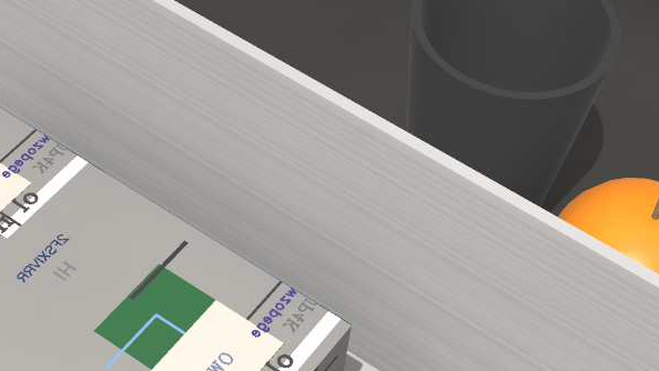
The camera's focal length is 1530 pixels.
In this image, the depth of point (594, 47) is roughly 520 millimetres.
Point (619, 243) is at a depth of 510 millimetres.
Point (435, 28) has a depth from the camera of 533 millimetres.
Depth-wise, of point (519, 181) and point (376, 80), the nearer is point (519, 181).
